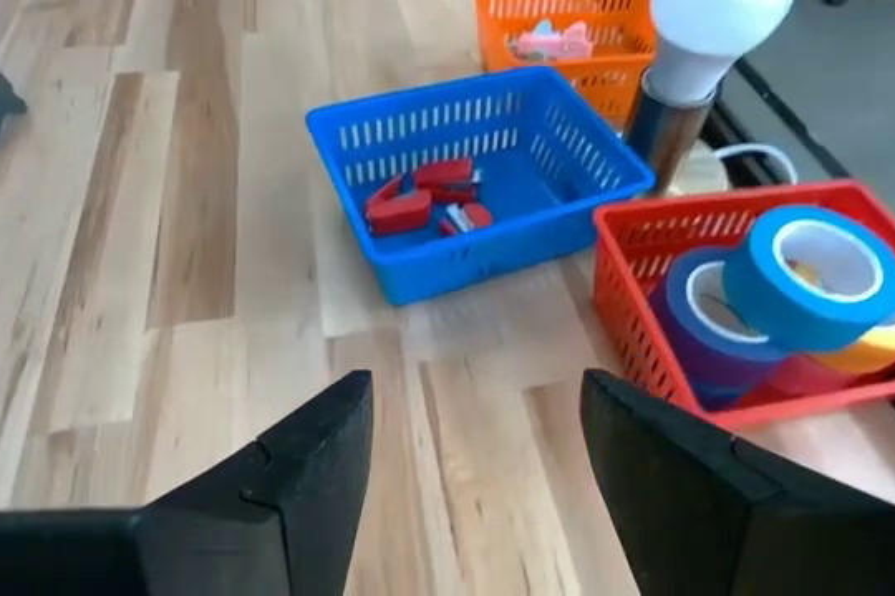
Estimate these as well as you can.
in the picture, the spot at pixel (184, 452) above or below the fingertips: below
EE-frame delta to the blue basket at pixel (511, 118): 1 inch right, 2 inches up, 10 inches forward
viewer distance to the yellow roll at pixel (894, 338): 9 inches
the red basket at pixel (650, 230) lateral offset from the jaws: 4 inches right
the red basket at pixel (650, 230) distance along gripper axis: 7 inches
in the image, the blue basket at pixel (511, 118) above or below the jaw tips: above
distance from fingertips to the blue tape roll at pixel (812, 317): 7 inches
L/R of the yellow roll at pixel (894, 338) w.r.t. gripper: right
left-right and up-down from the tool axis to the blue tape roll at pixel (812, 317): 5 inches right, 1 inch down
